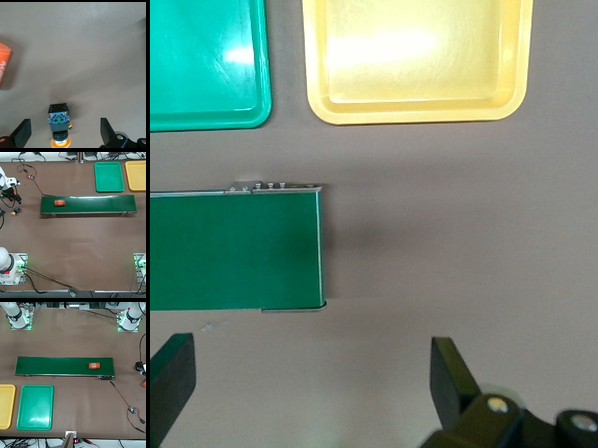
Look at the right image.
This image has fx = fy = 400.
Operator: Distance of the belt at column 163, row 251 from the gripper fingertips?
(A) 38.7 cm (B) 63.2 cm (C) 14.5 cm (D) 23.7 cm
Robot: (A) 38.7 cm
